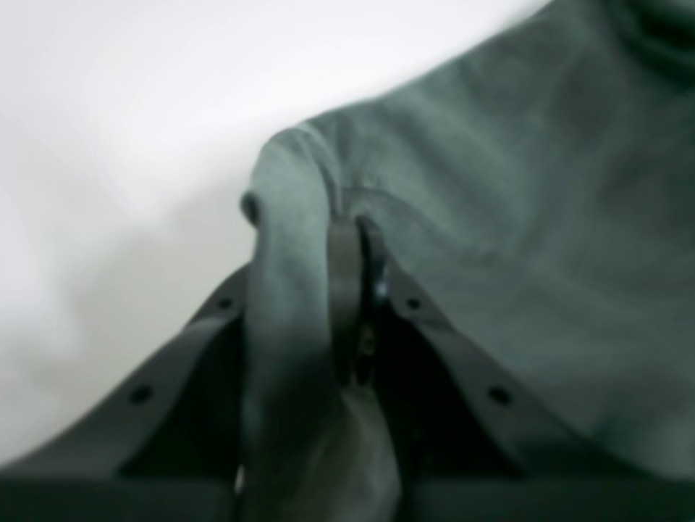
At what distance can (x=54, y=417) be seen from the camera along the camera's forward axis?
0.171m

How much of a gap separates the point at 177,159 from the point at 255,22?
90 mm

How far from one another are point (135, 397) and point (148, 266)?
0.463 ft

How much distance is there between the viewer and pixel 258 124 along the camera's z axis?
20.2 centimetres

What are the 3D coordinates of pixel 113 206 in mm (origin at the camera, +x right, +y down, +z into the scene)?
(-122, -28, 197)

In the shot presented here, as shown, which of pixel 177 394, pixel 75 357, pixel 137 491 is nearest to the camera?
pixel 137 491

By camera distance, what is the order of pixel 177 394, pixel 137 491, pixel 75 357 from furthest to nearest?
1. pixel 75 357
2. pixel 177 394
3. pixel 137 491

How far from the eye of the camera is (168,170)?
0.200m

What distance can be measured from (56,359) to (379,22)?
0.235m

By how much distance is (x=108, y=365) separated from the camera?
0.575ft

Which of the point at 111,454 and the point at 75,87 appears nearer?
the point at 111,454

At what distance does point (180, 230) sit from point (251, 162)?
0.161 ft

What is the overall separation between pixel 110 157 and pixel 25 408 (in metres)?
0.131

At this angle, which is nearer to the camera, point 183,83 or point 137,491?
point 137,491

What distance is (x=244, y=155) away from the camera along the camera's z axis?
0.198m

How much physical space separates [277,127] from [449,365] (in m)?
0.165

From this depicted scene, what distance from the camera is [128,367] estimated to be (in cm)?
17.4

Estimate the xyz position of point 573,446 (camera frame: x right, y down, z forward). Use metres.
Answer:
(0.031, 0.026, 0.055)

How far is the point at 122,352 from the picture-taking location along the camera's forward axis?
17.6 centimetres

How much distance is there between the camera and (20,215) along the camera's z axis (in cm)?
20.1

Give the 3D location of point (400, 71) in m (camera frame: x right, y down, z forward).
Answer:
(0.026, -0.094, 0.198)

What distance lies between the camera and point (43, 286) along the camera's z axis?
0.189 meters

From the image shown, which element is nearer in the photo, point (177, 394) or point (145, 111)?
point (177, 394)
